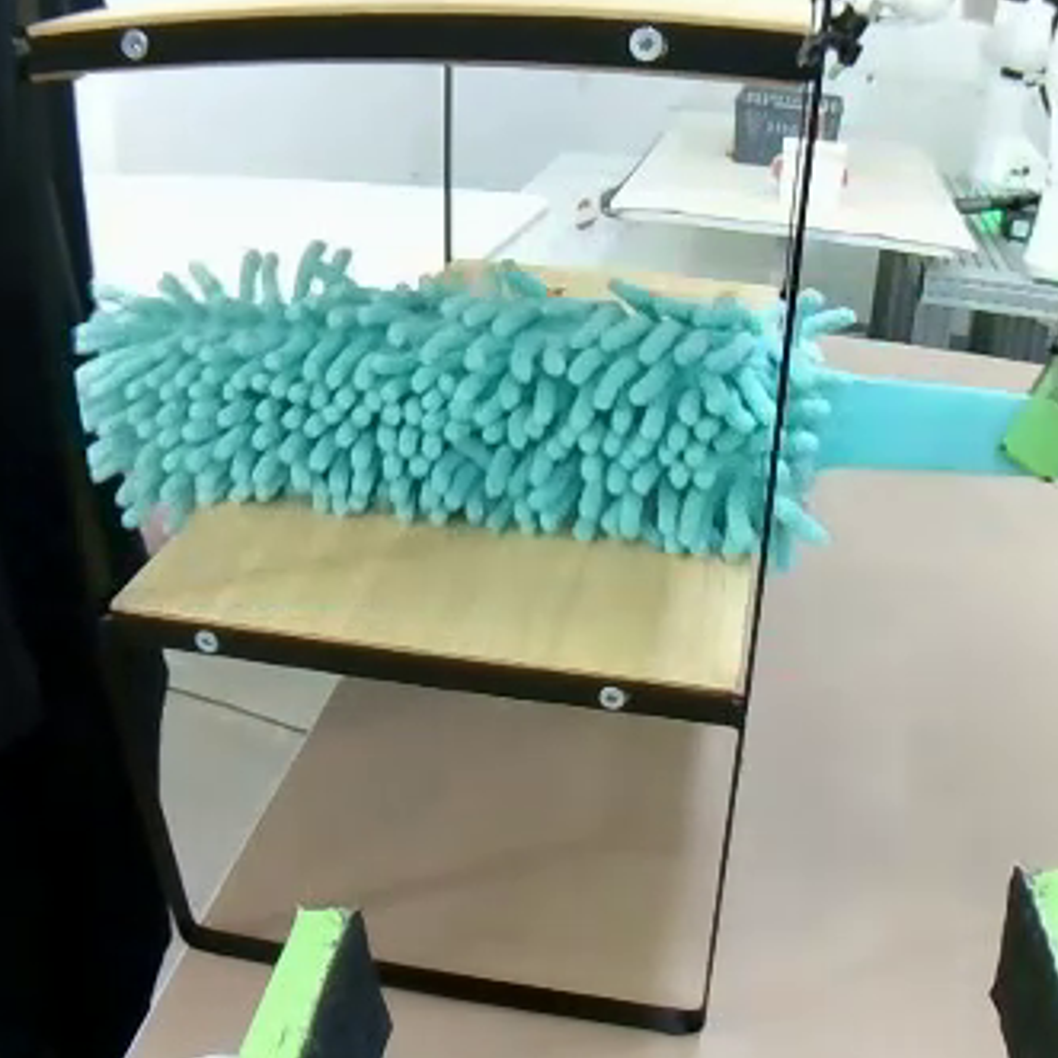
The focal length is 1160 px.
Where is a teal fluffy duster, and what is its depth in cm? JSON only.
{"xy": [487, 401], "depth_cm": 38.1}
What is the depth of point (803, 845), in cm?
49.6
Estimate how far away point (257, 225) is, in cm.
134.7
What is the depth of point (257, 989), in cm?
41.6
